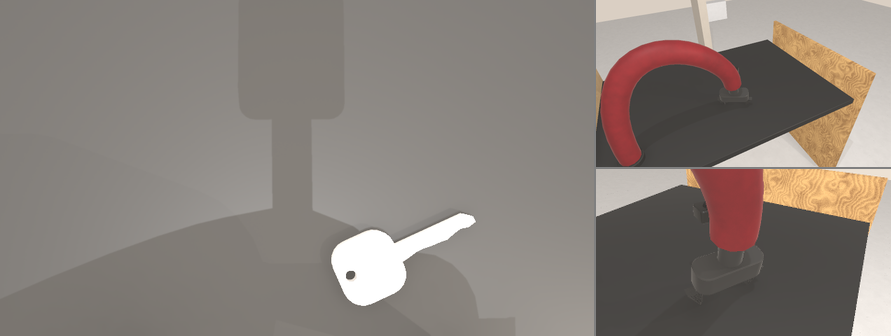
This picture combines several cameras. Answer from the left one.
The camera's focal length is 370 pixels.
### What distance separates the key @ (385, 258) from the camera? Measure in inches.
I'd say 5.2in.

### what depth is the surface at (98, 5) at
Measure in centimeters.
13.8cm from the camera.

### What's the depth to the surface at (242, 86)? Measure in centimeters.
Roughly 13.7cm.

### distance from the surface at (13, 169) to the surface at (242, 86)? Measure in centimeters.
~8.8cm

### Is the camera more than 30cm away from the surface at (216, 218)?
No

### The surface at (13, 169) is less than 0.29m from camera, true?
Yes

